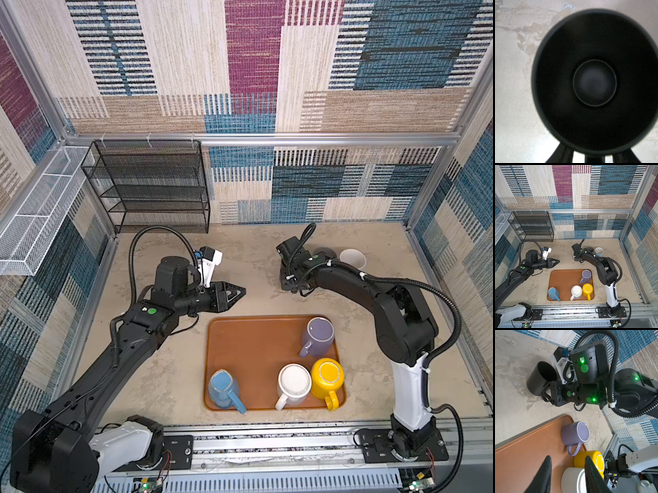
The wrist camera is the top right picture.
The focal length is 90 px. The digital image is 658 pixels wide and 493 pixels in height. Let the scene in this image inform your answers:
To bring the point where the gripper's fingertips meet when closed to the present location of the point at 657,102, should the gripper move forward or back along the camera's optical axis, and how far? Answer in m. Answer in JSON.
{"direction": "back", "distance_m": 0.046}

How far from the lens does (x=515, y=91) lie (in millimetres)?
169

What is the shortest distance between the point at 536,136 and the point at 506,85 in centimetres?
9.0

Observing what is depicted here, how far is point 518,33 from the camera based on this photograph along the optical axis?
6.74 inches

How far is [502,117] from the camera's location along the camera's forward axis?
17.1 cm

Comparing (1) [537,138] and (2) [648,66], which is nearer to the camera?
(2) [648,66]

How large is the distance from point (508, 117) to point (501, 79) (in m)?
0.057

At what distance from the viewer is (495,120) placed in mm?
173

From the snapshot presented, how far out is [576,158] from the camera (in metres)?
0.149

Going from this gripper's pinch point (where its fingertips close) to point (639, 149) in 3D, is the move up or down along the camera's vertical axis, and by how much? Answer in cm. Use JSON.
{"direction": "down", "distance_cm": 5.3}

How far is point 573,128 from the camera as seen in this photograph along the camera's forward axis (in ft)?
0.233

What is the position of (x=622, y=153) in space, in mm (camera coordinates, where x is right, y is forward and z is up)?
(31, 57, -46)

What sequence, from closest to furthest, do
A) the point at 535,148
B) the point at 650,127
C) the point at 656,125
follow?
the point at 650,127
the point at 656,125
the point at 535,148

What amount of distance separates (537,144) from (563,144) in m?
0.132

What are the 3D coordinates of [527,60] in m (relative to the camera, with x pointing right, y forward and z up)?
(-0.077, 0.167, 0.032)

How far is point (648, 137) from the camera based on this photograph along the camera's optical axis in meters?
0.130

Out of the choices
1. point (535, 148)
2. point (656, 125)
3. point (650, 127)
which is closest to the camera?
point (650, 127)

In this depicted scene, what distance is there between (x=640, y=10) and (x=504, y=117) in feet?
0.913

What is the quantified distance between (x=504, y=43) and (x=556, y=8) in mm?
102

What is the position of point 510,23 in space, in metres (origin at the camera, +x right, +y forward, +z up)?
(-0.106, 0.174, 0.090)

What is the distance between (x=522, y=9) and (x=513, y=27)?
0.105 ft

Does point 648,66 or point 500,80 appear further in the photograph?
point 500,80

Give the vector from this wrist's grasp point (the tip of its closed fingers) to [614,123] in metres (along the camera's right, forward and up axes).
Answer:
(0.017, -0.017, 0.014)

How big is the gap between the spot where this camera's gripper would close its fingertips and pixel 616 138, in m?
0.038

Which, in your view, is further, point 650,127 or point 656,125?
point 656,125

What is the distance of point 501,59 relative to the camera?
0.174 metres

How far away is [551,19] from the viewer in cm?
16.2
